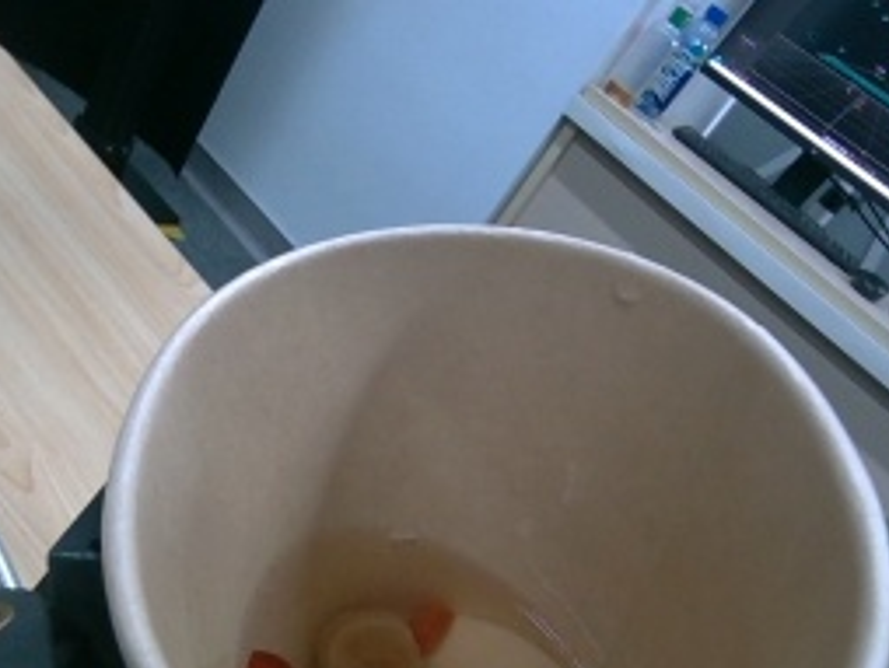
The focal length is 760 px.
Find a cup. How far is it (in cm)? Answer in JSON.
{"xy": [523, 435], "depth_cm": 11.5}
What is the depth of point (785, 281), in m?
1.184
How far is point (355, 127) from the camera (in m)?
1.592
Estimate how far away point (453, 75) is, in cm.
145.4
